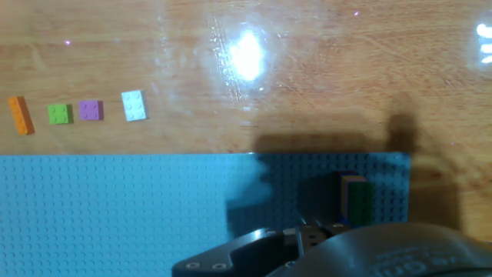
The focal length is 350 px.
Input: How far is the purple block at (89, 106) from where the picture was taken? Reply in plain English.
Output: Roughly 292 mm from the viewpoint.
Input: Give me the width of the purple block at (89, 106), please. Reply in plain English.
Output: Close to 18 mm.
